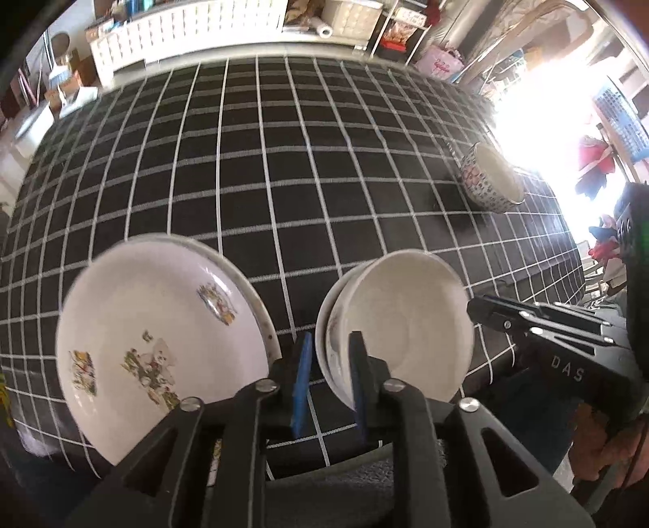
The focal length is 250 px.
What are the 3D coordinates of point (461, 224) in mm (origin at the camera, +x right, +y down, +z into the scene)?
(166, -59, 273)

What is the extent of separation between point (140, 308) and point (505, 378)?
377mm

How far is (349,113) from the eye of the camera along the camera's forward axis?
287mm

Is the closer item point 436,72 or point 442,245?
point 442,245

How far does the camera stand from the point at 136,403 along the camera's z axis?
12.4 centimetres

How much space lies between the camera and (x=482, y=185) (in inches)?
9.69

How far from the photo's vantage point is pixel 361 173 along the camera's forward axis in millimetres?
256

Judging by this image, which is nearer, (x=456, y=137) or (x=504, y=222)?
(x=504, y=222)

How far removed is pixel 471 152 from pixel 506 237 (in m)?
0.14

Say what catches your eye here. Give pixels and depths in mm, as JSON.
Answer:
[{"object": "bench", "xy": [284, 163], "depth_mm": 237}]

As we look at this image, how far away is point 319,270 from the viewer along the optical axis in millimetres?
212

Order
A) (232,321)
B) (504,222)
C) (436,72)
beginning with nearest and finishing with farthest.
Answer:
(232,321) → (504,222) → (436,72)

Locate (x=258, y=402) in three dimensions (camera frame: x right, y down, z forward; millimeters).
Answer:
(-22, 40, 67)

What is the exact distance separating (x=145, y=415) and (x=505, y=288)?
15.80 inches

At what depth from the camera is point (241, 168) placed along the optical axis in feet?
0.73

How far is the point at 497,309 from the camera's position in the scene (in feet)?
0.42

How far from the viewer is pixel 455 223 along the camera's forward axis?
27.0 centimetres

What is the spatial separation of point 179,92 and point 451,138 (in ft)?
1.40
